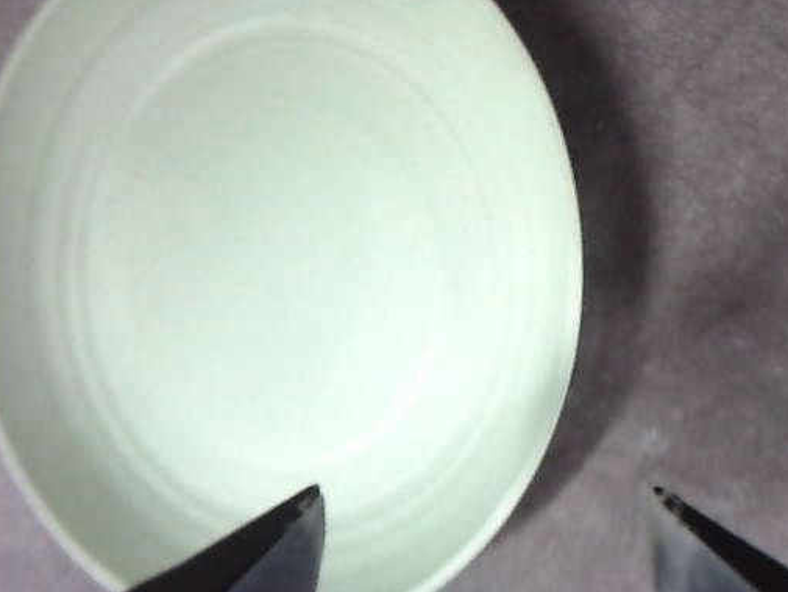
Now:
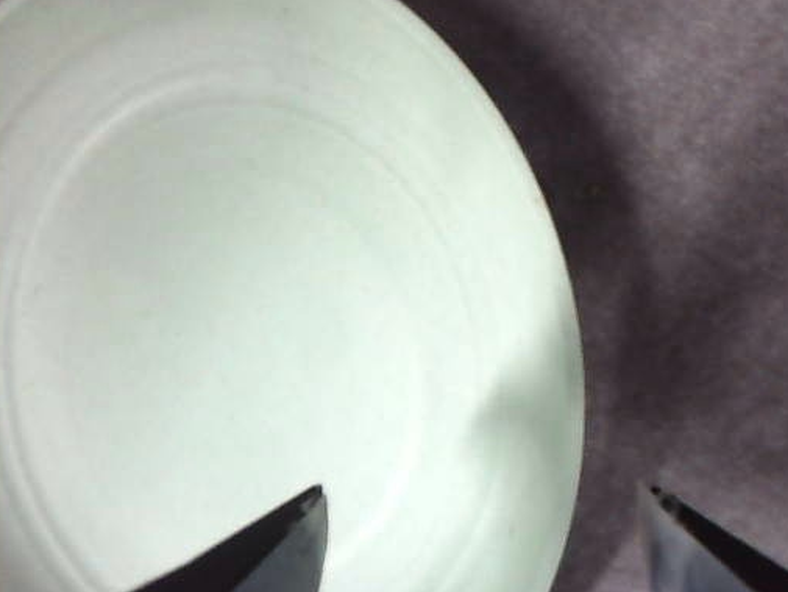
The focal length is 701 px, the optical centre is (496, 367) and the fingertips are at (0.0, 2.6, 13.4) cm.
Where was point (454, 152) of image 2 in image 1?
[485, 85]
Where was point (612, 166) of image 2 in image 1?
[616, 104]
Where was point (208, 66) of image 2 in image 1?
[274, 7]
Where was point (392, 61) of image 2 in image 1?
[436, 7]
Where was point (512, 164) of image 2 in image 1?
[534, 95]
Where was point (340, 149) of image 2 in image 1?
[386, 82]
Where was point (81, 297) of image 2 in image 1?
[150, 208]
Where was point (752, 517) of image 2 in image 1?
[717, 406]
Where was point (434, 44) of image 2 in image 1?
out of view
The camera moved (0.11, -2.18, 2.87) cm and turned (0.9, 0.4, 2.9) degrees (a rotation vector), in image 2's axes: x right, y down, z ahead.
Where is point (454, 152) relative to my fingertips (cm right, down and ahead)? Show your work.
Same point in image 1: (485, 85)
Lens distortion: small
With the camera's turn undone = (485, 85) rotated by (-0.9, -0.4, -2.9) degrees = (466, 99)
Parallax in y = 99 - 152 = -53 px
Pixels from centre = 99 - 367 = -268 px
Depth = (focal length * move down - pixels from centre * move ahead) / parallax = (701 * (-2.18) - (-268) * 2.87) / (-53) = (-1528.18 - (-769.16)) / (-53) = -759.02 / (-53) = 14.3 cm
Right of the camera = (x - centre x) * depth / focal length = (454 - 496) * 14.3 / 701 = -0.9 cm
Down from the camera = (y - centre y) * depth / focal length = (152 - 367) * 14.3 / 701 = -4.4 cm
From the fingertips = (right, down, depth) - fingertips = (-0.9, -4.4, 14.3) - (0.0, 2.6, 13.4) = (-0.9, -7.0, 0.9) cm
Between the fingers? no
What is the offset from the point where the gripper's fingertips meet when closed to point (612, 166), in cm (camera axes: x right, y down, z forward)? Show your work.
Same point in image 1: (616, 104)
Lens distortion: small
With the camera's turn undone = (616, 104) rotated by (-0.9, -0.4, -2.9) degrees = (597, 111)
Parallax in y = 111 - 166 = -55 px
Pixels from centre = 111 - 367 = -256 px
Depth = (focal length * move down - pixels from centre * move ahead) / parallax = (701 * (-2.18) - (-256) * 2.87) / (-55) = (-1528.18 - (-734.72)) / (-55) = -793.46 / (-55) = 14.4 cm
Right of the camera = (x - centre x) * depth / focal length = (612 - 496) * 14.4 / 701 = 2.4 cm
Down from the camera = (y - centre y) * depth / focal length = (166 - 367) * 14.4 / 701 = -4.1 cm
From the fingertips = (right, down, depth) - fingertips = (2.4, -4.1, 14.4) - (0.0, 2.6, 13.4) = (2.4, -6.7, 1.0) cm
Between the fingers? no
